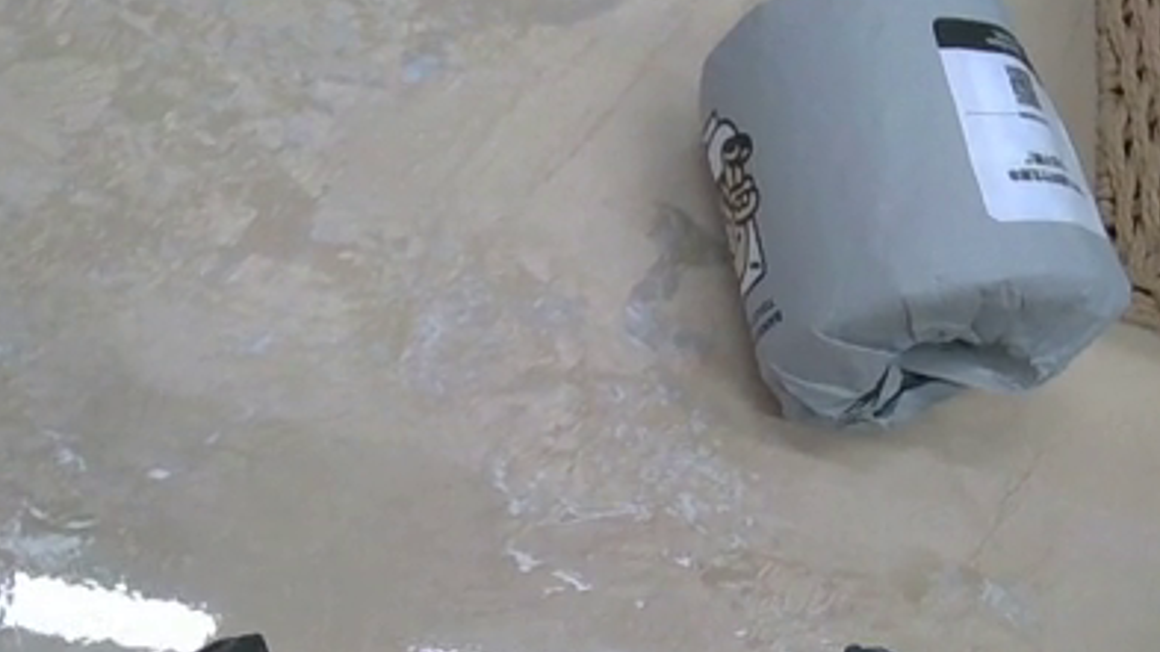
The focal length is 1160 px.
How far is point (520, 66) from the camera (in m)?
0.416
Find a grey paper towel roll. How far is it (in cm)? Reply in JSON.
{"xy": [922, 243], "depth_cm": 32.6}
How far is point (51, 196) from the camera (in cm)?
35.9
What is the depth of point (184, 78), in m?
0.381
